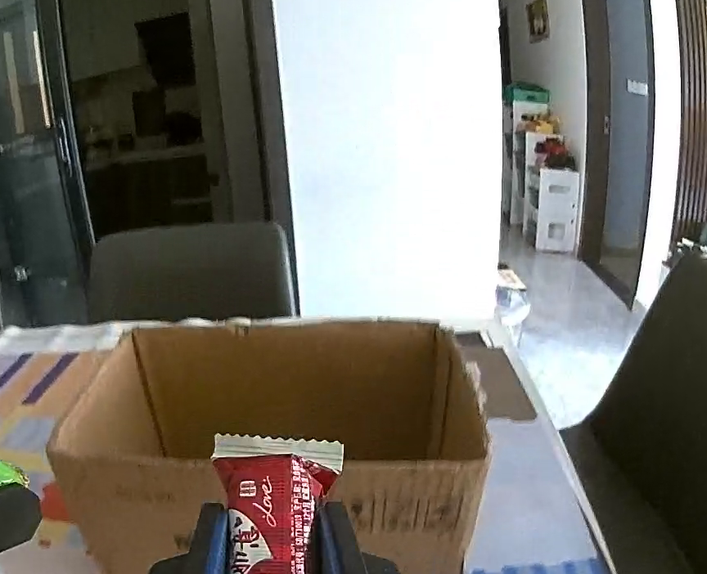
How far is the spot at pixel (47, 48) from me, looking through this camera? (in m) 1.325 m
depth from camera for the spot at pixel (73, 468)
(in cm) 21.8 cm
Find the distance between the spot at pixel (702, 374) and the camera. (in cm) 58.3 cm
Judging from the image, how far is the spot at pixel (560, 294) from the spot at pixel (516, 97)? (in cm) 187.3 cm
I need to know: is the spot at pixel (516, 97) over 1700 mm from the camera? yes
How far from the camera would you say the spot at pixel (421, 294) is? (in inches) 59.5 in
